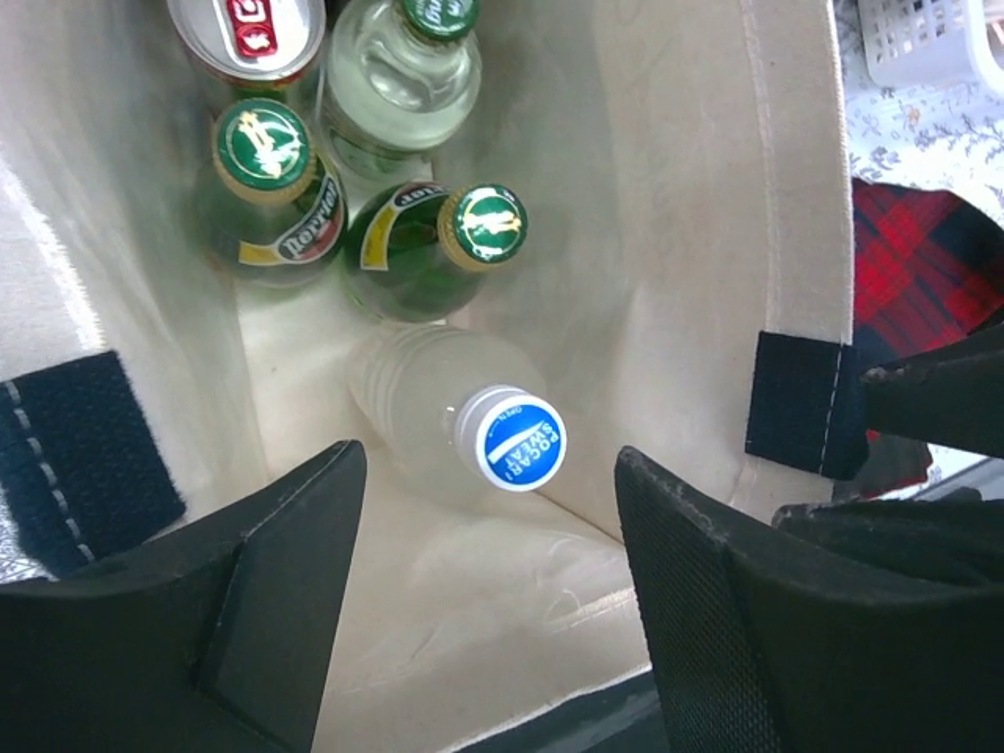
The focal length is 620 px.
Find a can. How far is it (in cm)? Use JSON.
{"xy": [253, 47], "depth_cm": 21.6}
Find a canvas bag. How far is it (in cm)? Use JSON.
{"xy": [667, 137], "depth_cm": 20.1}
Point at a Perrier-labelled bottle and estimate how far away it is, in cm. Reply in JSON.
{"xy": [424, 243], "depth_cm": 23.1}
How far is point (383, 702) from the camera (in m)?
0.149
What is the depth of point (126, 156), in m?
0.207
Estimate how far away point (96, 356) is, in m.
0.124
